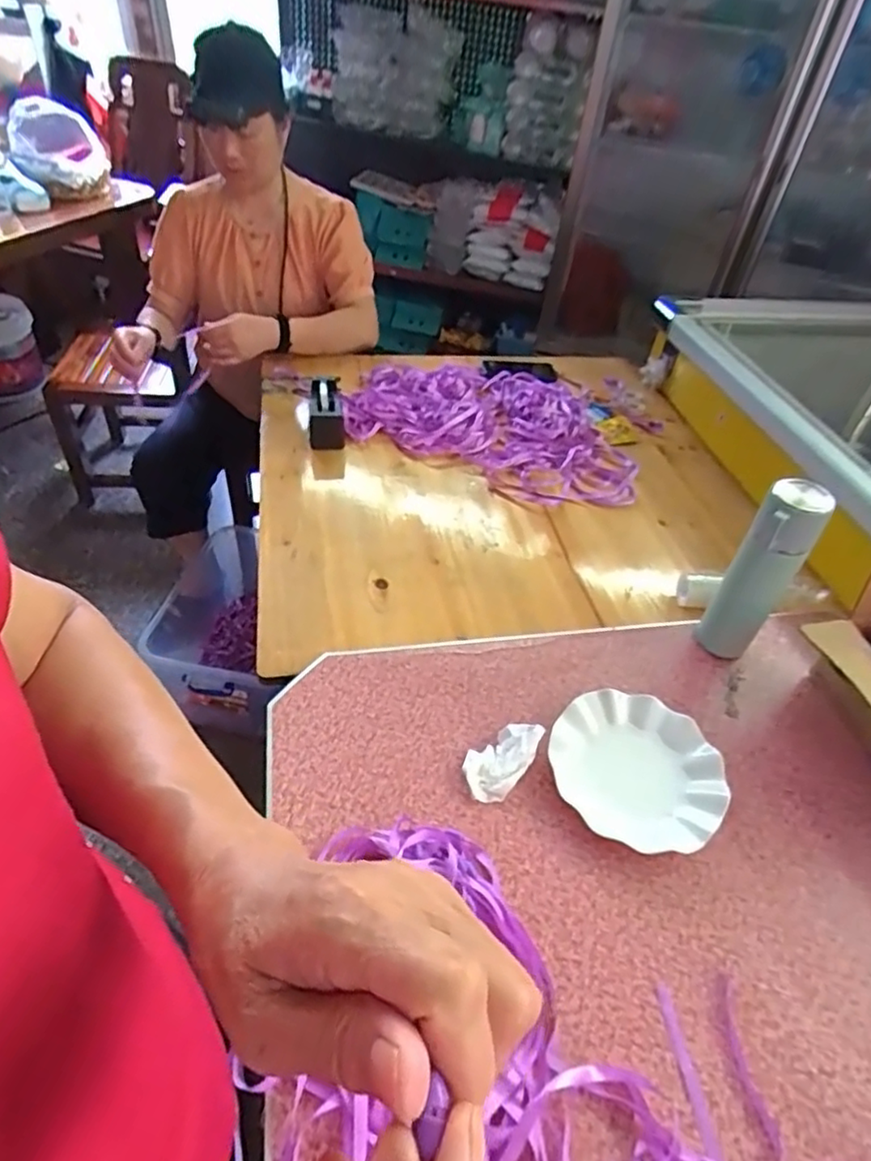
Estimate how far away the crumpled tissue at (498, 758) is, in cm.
69.0
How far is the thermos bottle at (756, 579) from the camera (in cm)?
77.0
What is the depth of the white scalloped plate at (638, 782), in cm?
69.4
